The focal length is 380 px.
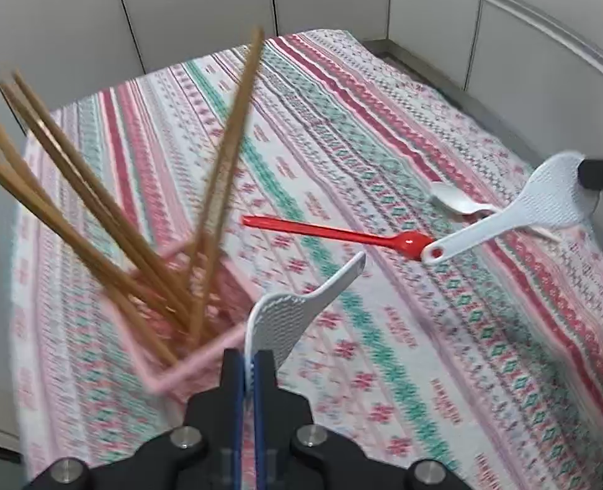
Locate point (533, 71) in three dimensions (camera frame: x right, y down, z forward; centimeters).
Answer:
(57.5, -42.2, 73.0)

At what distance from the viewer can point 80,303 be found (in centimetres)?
28.9

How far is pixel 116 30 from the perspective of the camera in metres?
0.785

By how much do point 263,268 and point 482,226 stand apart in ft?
0.580

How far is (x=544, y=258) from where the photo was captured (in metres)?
0.327

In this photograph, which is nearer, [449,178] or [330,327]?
[330,327]

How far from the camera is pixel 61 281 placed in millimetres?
304

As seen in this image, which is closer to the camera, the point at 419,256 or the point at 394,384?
the point at 394,384

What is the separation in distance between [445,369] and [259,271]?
169mm

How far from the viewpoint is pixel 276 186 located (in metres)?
0.383

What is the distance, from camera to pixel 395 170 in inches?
15.35

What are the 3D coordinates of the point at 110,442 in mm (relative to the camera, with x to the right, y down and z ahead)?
(-132, 140, 220)

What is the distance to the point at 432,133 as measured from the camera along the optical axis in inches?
17.13

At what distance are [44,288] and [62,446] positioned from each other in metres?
0.156

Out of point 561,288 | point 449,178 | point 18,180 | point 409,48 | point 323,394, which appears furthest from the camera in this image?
point 409,48

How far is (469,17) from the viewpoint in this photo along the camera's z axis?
82.9 centimetres

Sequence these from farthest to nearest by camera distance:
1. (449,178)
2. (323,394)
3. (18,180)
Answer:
(449,178) > (323,394) > (18,180)

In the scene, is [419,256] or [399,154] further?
[399,154]

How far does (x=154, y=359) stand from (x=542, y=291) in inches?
12.92

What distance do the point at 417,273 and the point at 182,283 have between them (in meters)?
0.197

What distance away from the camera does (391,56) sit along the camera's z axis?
3.939 feet

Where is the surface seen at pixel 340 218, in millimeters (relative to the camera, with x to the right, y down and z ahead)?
(36, -24, 352)

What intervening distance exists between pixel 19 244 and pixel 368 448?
395 mm
